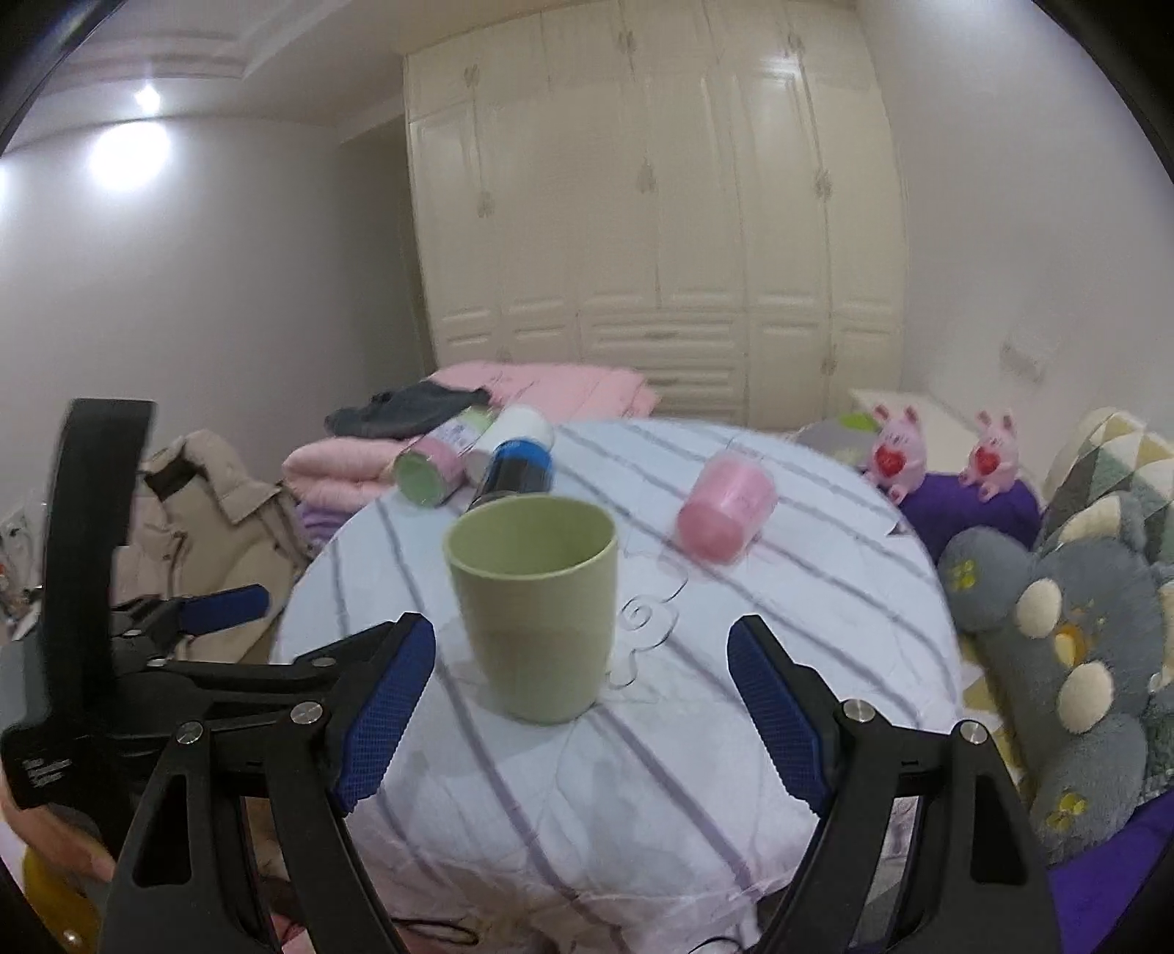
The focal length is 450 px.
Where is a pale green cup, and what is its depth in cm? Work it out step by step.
Pixel: (532, 561)
Edges: (517, 496), (578, 714)
Apparent size = √((578 − 517)² + (714 − 496)²) = 226 px
Real size ≈ 11.7 cm
Distance from the camera = focal length × real size ÷ apparent size = 450 × 11.7 ÷ 226 = 23.3 cm
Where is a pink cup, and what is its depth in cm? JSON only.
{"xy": [731, 501], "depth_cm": 30.5}
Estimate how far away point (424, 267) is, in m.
2.07
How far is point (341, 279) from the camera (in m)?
2.67
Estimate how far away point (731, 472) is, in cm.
32.7
